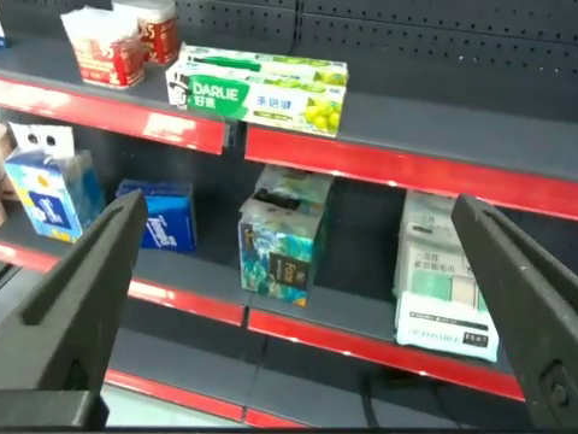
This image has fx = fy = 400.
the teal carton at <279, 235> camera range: 0.661 meters.
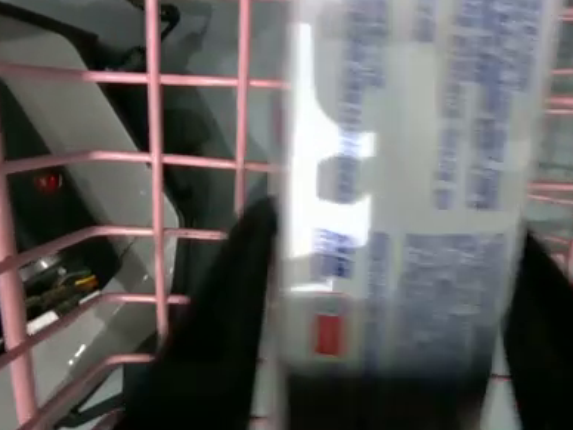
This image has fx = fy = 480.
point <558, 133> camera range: 0.668 meters.
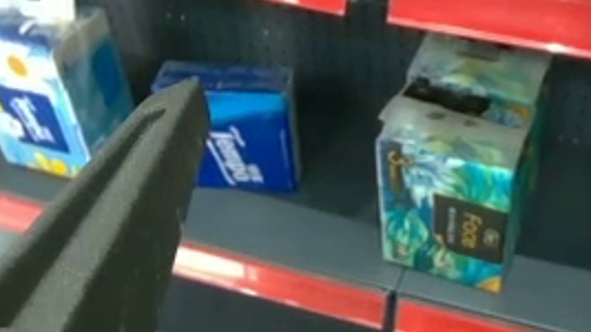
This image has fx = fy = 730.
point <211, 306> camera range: 1.241 meters.
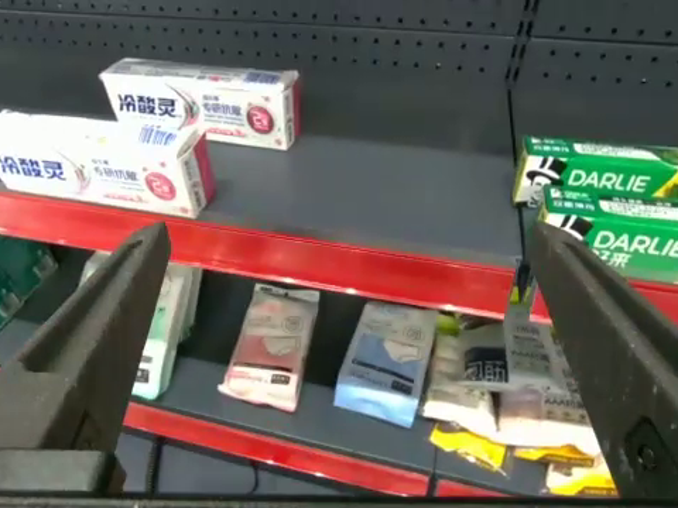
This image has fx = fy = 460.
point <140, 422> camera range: 0.715 meters.
